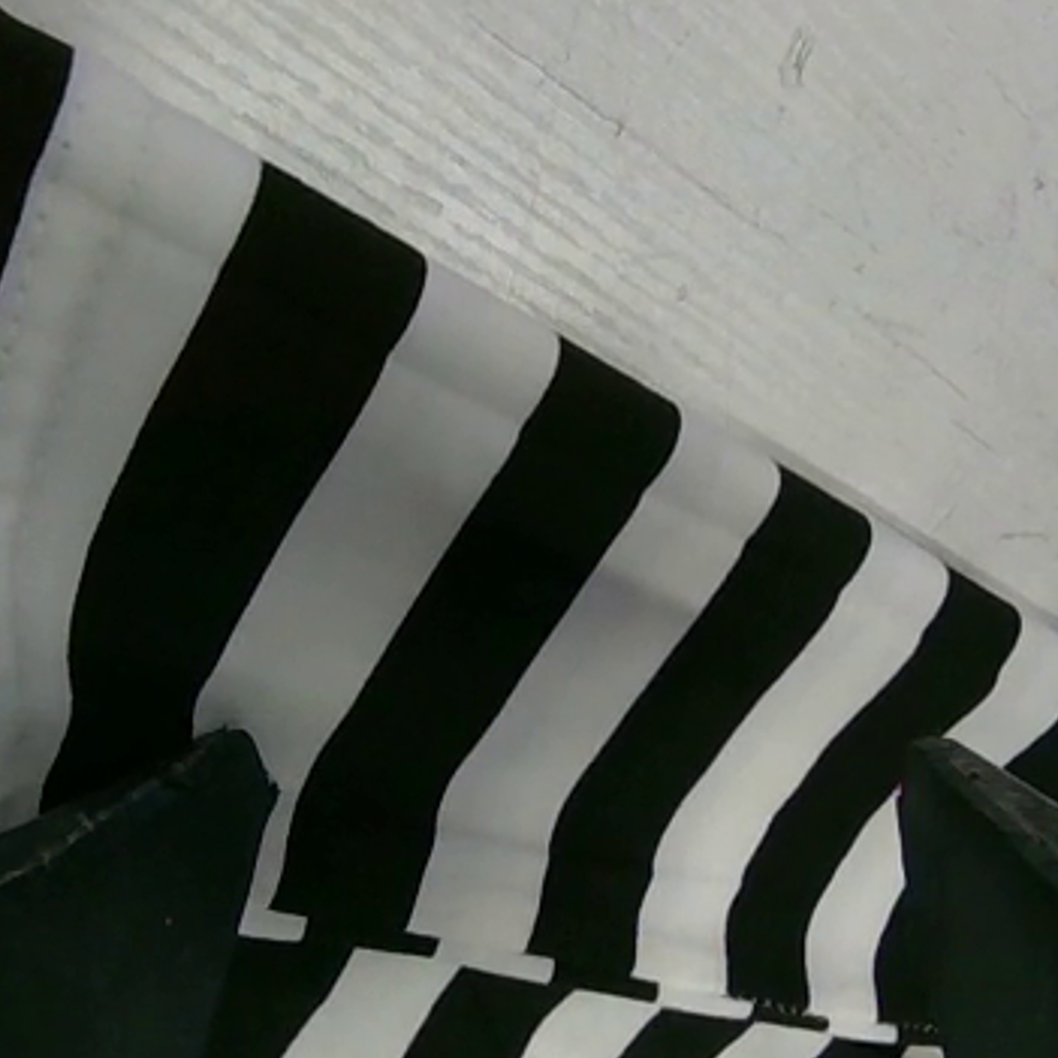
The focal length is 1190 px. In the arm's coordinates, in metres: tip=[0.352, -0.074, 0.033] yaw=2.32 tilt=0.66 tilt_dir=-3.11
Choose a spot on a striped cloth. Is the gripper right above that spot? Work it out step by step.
Striped cloth: pixel (116, 453)
Going straight down, the gripper lands at: (517, 704)
Gap right in the image ≈ -0.046 m
Gap up in the image ≈ 0.041 m
Image right, in the arm's axes = (cos(yaw), sin(yaw)) = (cos(2.32), sin(2.32)) = (-0.681, 0.732)
Image up, in the arm's axes = (-sin(yaw), cos(yaw)) = (-0.732, -0.681)
Move = gap right · image right + gap up · image up = -0.046 · (-0.681, 0.732) + 0.041 · (-0.732, -0.681) = (0.001, -0.062) m
Goal = tip + move = (0.352, -0.074) + (0.001, -0.062) = (0.353, -0.136) m
Distance to move = √(0.001² + (-0.062)²) = 0.062 m
Lined up (within 0.02 m)? 0.062 ≥ 0.02, so no
